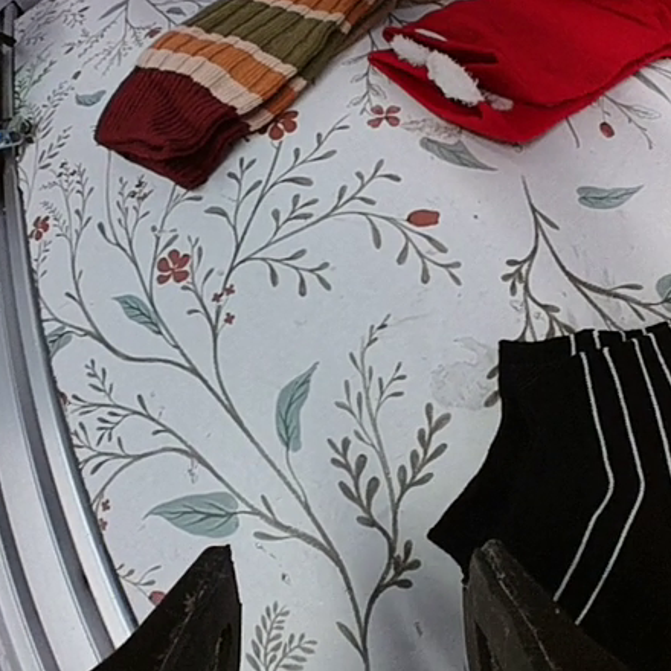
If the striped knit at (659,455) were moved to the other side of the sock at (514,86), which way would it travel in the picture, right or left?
left
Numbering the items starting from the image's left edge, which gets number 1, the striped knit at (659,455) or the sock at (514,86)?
the sock
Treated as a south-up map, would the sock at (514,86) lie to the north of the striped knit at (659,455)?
no
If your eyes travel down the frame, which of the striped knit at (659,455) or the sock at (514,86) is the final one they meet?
the striped knit
